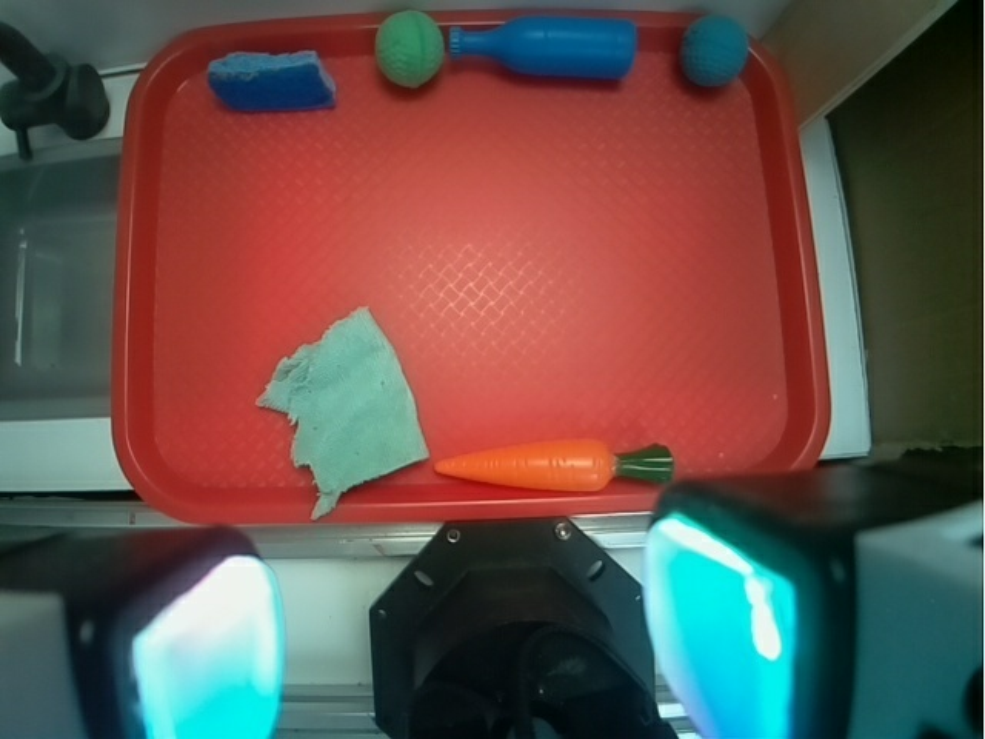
Question: If the blue bottle located at (553, 48) should be pushed away from the blue sponge, do the fingers go on its left or right side in the camera image?
Answer: left

Question: A card covers exactly one half of the image, right or left. Which half must it be if the blue sponge is showing?
Answer: right

Question: Working left-to-right across the frame, which of the orange carrot and the blue-teal ball located at (714, 48) gets handled last, the blue-teal ball located at (714, 48) or the orange carrot?
Answer: the blue-teal ball

Question: For the slowest grab of the teal cloth located at (343, 404), should the gripper parked at the right or left edge of the picture be used?
Answer: right

Question: If the robot pushed the blue bottle located at (553, 48) sideways toward the blue-teal ball located at (714, 48), would it push to the right or left, as seen by the camera?
Answer: right

